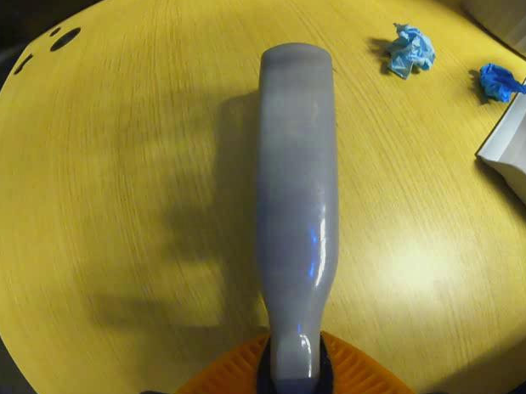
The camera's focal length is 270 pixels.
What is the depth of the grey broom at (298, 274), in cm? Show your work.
True span ≈ 2.7 cm
Endpoints: (259, 274), (334, 274)
Apparent span = 334 − 259 = 75 px
Depth = focal length × true span / apparent span = 270 × 2.7 / 75 = 9.7 cm
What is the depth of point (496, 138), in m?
0.195
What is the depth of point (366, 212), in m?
0.171
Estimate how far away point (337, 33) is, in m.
0.187
